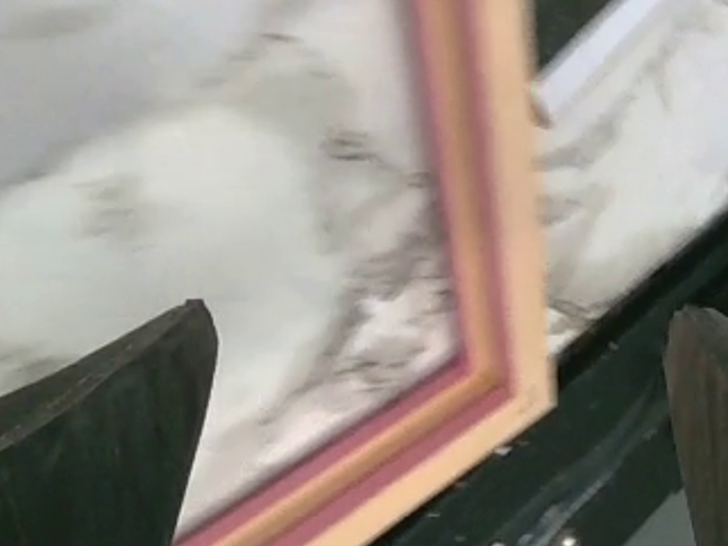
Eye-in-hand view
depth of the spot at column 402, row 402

approximately 28.4 centimetres

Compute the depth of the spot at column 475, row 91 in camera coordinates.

approximately 23.2 centimetres

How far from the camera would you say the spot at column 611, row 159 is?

approximately 29.8 centimetres

